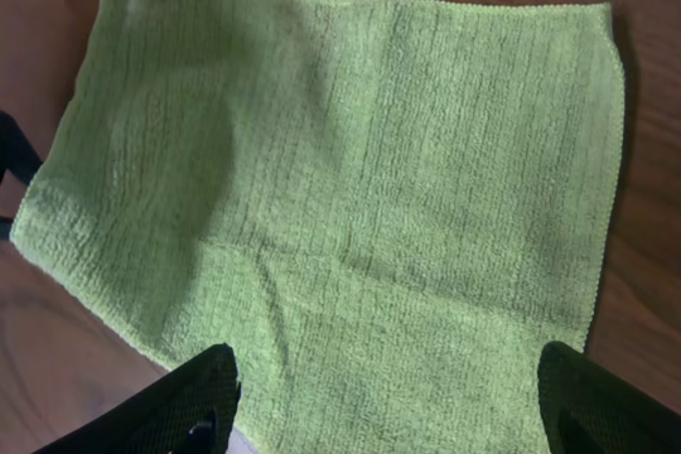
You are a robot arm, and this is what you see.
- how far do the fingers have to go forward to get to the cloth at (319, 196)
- About 14 cm.
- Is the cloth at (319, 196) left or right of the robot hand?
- Left.
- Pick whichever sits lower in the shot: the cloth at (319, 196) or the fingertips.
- The fingertips.
